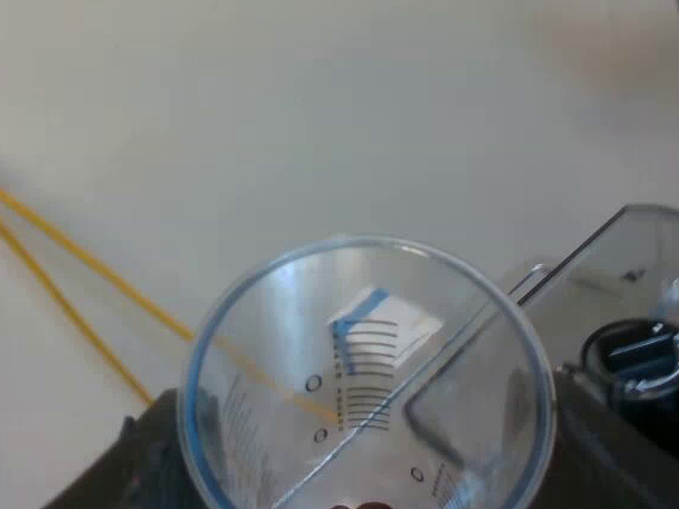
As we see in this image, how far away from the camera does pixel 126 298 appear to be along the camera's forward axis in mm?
921

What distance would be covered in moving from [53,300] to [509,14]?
2.446 ft

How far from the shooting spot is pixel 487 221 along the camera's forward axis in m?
1.099

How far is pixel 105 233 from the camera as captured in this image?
881 mm

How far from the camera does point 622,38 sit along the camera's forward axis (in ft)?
3.538

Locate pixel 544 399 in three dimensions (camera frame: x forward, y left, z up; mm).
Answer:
(103, -29, -21)

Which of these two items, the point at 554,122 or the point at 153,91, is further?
the point at 554,122

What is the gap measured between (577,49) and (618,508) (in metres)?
1.167

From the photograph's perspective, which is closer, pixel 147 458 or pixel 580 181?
pixel 147 458

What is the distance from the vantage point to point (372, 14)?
97.2cm

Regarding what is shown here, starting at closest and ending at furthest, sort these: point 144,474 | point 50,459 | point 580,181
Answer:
point 144,474 → point 50,459 → point 580,181

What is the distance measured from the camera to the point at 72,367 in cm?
91.6

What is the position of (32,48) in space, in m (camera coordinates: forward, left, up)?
(0.791, 0.328, 0.220)

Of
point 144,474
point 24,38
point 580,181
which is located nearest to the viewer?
point 144,474

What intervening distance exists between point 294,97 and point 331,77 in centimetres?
5.9

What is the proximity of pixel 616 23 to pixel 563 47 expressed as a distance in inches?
3.27

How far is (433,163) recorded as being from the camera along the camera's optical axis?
42.40 inches

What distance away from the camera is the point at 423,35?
101.8cm

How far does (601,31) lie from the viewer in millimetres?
1147

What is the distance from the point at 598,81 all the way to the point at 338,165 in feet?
1.401

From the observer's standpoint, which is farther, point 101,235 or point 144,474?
point 101,235

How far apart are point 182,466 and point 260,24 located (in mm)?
867

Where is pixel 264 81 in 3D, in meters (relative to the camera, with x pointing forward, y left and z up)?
(0.925, 0.094, 0.218)
